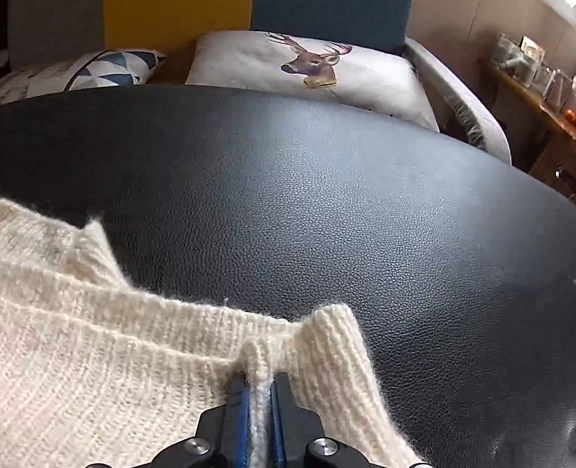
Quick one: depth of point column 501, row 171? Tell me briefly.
Point column 501, row 171 is at a depth of 11.7 inches.
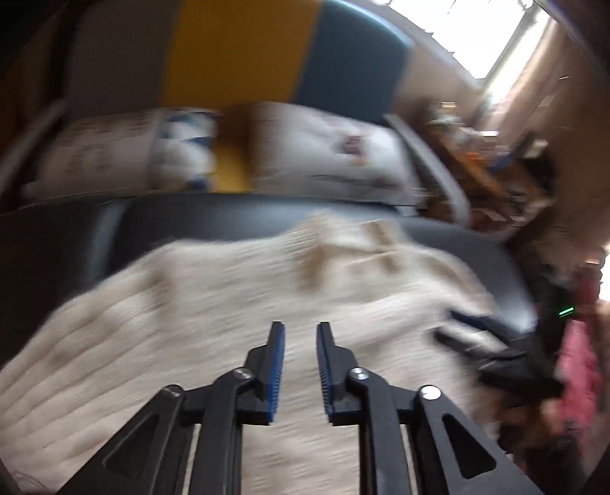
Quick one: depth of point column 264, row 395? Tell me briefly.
Point column 264, row 395 is at a depth of 2.7 inches.
